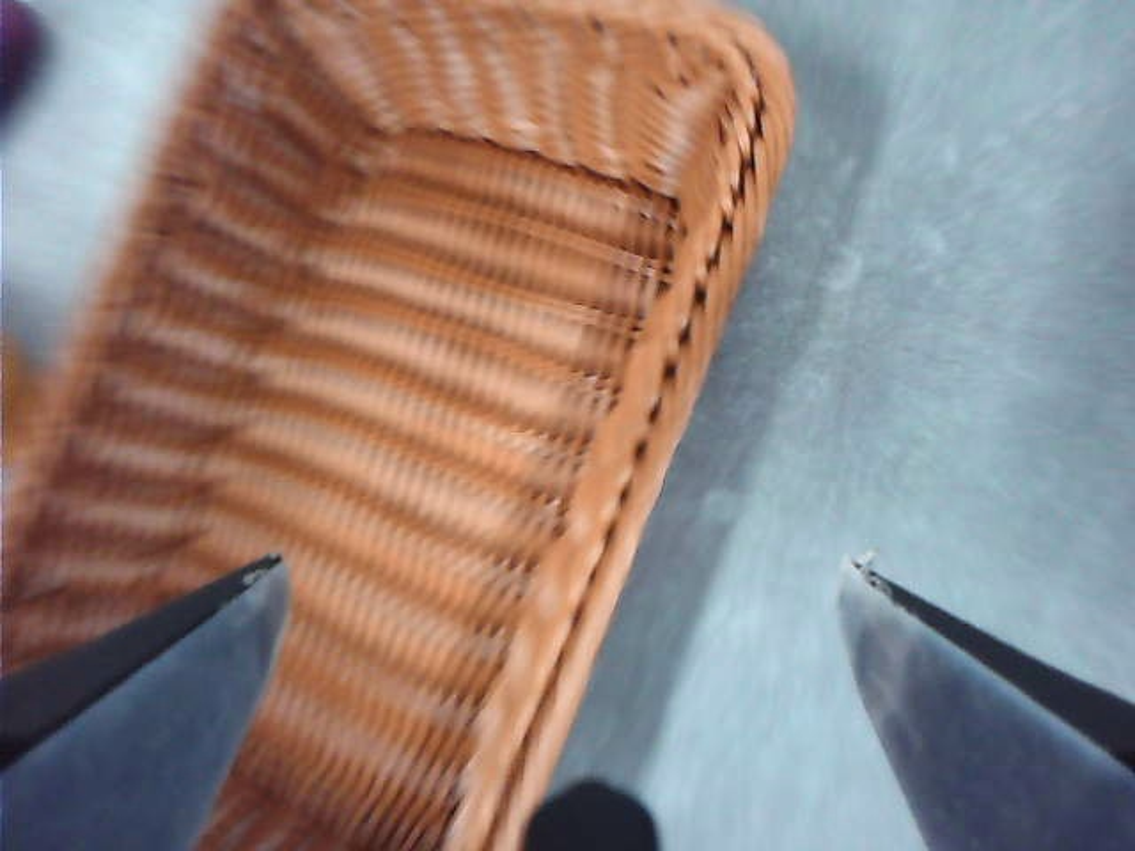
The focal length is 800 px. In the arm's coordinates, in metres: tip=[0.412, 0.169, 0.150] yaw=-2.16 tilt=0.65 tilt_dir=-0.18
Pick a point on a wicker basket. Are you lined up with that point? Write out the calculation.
Wicker basket: at (399, 335)
Spot straight below the gripper: (692, 587)
Gap right in the image ≈ -0.100 m
Gap up in the image ≈ 0.087 m
Image right, in the arm's axes = (cos(yaw), sin(yaw)) = (cos(-2.16), sin(-2.16)) = (-0.556, -0.831)
Image up, in the arm's axes = (-sin(yaw), cos(yaw)) = (0.831, -0.556)
Move = gap right * image right + gap up * image up = -0.100 * (-0.556, -0.831) + 0.087 * (0.831, -0.556) = (0.128, 0.035) m
Target = tip + move = (0.412, 0.169) + (0.128, 0.035) = (0.540, 0.204) m
Distance to move = sqrt(0.128^2 + 0.035^2) = 0.133 m
Lined up (within 0.02 m)? 0.133 >= 0.02, so no
